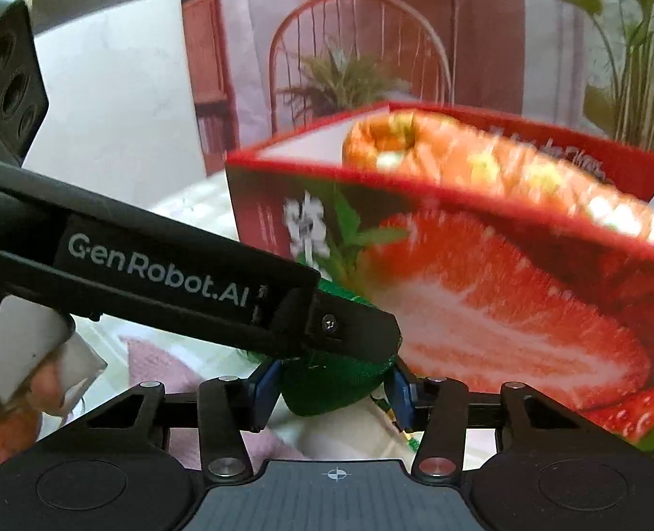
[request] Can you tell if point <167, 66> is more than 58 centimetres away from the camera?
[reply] yes
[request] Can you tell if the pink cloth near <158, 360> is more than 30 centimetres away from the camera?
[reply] no
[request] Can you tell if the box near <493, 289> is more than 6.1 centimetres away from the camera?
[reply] yes
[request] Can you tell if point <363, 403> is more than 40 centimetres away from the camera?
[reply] no
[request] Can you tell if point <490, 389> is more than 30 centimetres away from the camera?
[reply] no
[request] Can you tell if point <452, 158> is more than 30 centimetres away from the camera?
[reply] no
